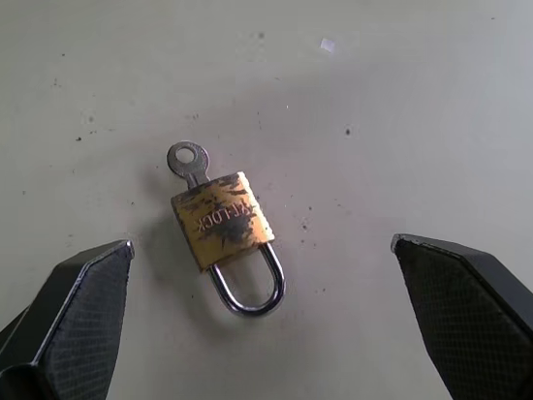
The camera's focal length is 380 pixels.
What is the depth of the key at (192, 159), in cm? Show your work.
Actual span ≈ 1.3 cm
Endpoints: (177, 175), (204, 149)
Apparent span = √((204 - 177)² + (175 - 149)²) = 37 px
Distance from the camera = focal length · actual span / apparent span = 380 · 1.3 / 37 = 13.4 cm
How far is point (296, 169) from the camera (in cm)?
13.3
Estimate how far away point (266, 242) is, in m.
0.111
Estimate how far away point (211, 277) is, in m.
0.111
